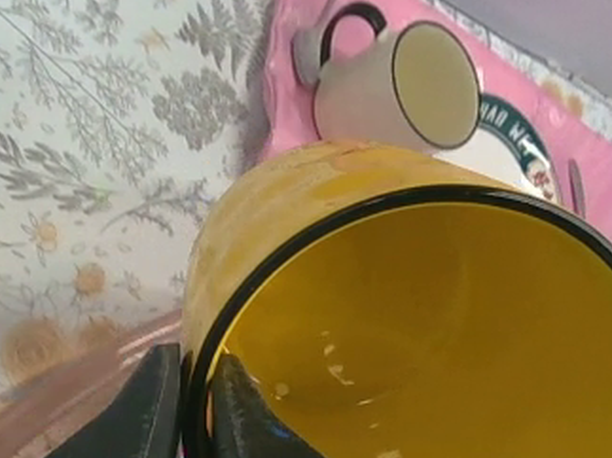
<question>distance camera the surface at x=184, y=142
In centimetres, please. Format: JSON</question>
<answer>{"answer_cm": 49.0}</answer>
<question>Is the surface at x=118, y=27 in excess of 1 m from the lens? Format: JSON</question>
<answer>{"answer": false}</answer>
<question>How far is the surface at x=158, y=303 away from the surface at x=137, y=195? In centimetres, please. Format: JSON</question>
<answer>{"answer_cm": 6.9}</answer>
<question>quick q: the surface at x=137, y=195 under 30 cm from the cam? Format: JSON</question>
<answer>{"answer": false}</answer>
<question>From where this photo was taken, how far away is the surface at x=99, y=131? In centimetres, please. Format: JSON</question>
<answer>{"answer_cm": 45.0}</answer>
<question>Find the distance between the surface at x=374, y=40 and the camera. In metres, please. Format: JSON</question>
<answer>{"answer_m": 0.526}</answer>
